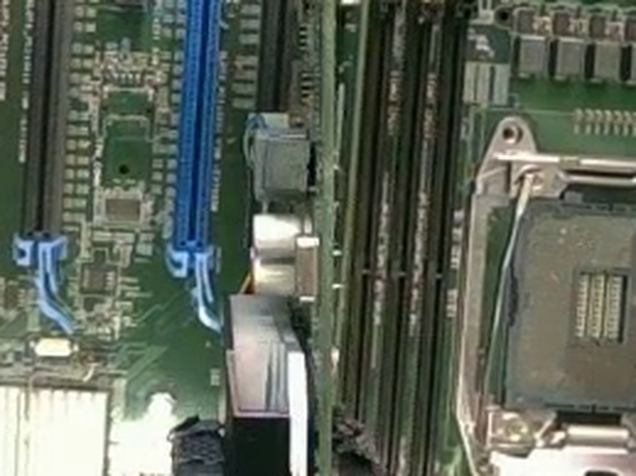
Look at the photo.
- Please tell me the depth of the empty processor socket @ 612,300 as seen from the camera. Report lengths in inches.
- 11.1 in
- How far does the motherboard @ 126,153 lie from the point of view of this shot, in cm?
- 26.3 cm
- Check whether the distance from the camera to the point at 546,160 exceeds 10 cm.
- yes
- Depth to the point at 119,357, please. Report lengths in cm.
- 26.9 cm
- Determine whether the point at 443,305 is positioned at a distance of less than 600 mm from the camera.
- yes
